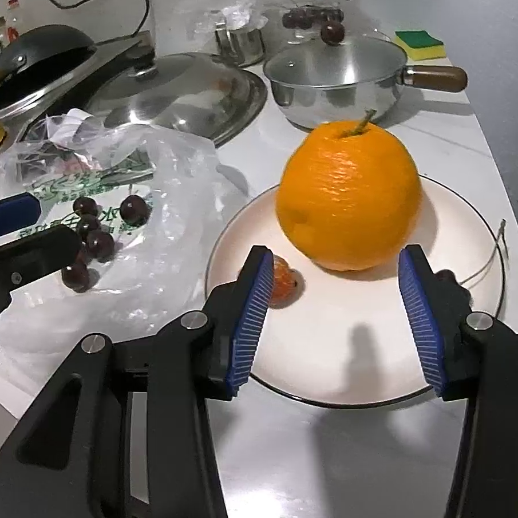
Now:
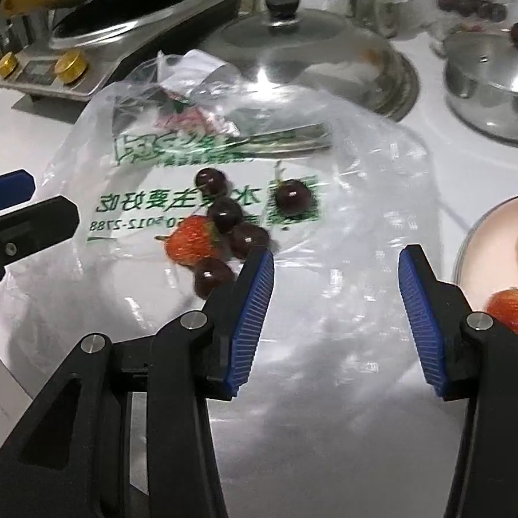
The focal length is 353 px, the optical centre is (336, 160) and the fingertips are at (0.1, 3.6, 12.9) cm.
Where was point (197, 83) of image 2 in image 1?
[71, 134]
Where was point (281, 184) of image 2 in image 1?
[125, 199]
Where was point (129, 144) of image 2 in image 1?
[36, 189]
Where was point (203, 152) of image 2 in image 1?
[83, 187]
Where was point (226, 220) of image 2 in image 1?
[86, 231]
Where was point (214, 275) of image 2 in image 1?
[74, 273]
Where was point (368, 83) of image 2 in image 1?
[215, 108]
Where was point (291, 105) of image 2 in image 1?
[125, 138]
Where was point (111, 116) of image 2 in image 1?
[18, 170]
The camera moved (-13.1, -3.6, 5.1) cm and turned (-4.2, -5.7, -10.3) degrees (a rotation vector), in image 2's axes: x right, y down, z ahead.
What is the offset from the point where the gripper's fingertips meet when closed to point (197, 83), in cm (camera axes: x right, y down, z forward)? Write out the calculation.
In image 1: (71, 134)
Lens distortion: too large to triangulate
Estimated depth ≈ 28.8 cm
Right of the camera ≈ -12.2 cm
Down from the camera ≈ -6.8 cm
Offset = (right, down, depth) - fingertips = (-12.2, -6.8, 28.8) - (0.1, 3.6, 12.9) = (-12.3, -10.4, 15.9) cm
Would closing now pinch that exact spot? no
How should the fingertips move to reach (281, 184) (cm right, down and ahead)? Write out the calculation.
In image 1: (125, 199)
Lens distortion: too large to triangulate
Estimated depth ≈ 25.8 cm
Right of the camera = (x - centre x) × depth / focal length = (281 - 336) × 25.8 / 353 = -4.0 cm
Down from the camera = (y - centre y) × depth / focal length = (184 - 160) × 25.8 / 353 = 1.8 cm
Offset = (right, down, depth) - fingertips = (-4.0, 1.8, 25.8) - (0.1, 3.6, 12.9) = (-4.1, -1.8, 12.9) cm
Would closing now pinch that exact spot? no
